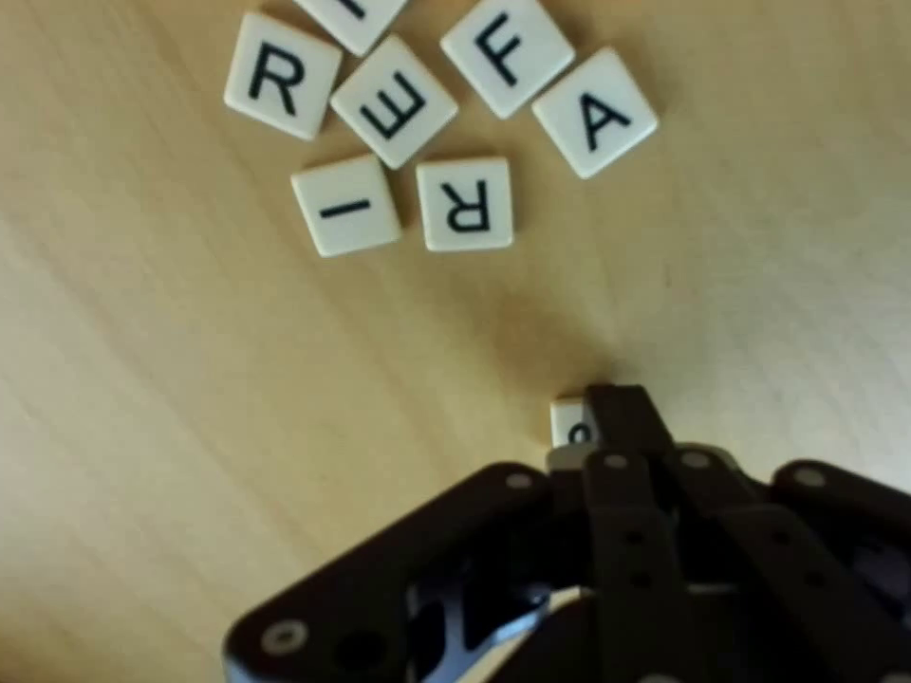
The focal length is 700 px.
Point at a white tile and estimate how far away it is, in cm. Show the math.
Pixel: (597, 117)
Edge pixels: (555, 142), (636, 85)
Apparent span = sqrt((636 - 555)**2 + (142 - 85)**2) = 99 px
Actual span ~ 1.9 cm
Distance from the camera = focal length * actual span / apparent span = 700 * 1.9 / 99 = 13.4 cm
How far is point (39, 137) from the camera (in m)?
0.143
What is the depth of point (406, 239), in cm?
15.3
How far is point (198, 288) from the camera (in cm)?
15.9
